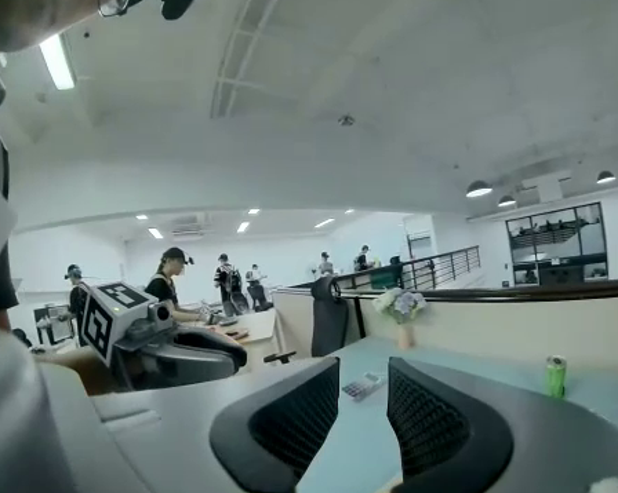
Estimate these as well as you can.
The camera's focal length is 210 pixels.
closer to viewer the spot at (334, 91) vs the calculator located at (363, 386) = the calculator located at (363, 386)
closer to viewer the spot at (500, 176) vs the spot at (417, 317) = the spot at (417, 317)
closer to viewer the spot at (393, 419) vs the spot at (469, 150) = the spot at (393, 419)
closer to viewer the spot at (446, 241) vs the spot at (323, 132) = the spot at (323, 132)
